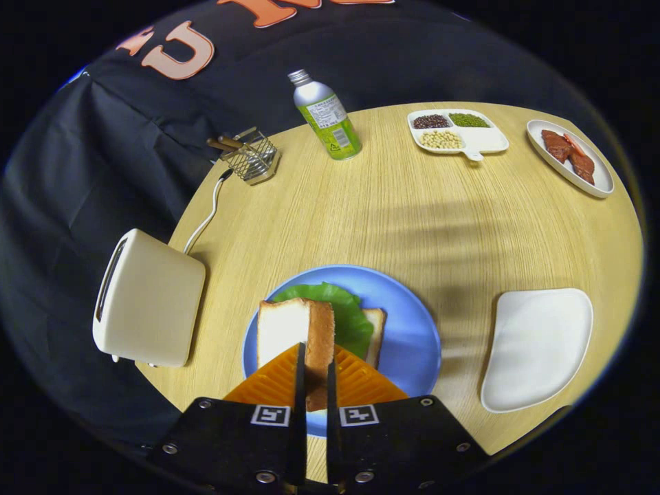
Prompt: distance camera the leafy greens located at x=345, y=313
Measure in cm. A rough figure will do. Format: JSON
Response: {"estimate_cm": 20}

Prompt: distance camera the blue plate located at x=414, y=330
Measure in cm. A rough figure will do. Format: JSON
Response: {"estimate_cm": 18}

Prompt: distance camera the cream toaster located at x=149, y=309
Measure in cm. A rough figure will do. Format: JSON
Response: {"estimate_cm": 23}

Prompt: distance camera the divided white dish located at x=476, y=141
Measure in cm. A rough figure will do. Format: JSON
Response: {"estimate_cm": 25}

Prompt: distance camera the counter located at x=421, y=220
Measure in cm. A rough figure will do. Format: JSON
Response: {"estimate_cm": 25}

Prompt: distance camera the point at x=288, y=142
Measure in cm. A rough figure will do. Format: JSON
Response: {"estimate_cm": 51}

